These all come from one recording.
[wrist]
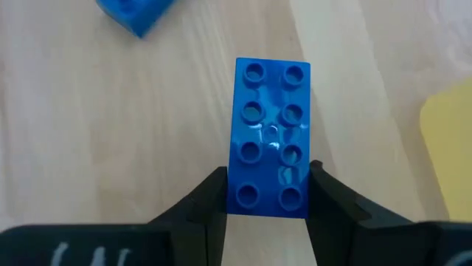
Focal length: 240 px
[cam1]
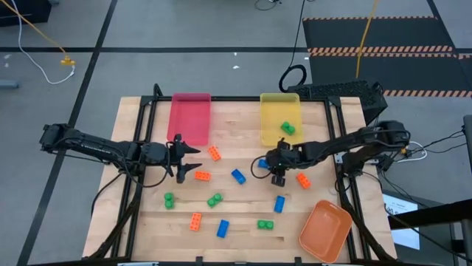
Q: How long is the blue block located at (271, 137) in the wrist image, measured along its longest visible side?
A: The longest side of the blue block located at (271, 137) in the wrist image is approximately 61mm.
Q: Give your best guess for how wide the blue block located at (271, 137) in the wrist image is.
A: Measured across, the blue block located at (271, 137) in the wrist image comes to 31mm.
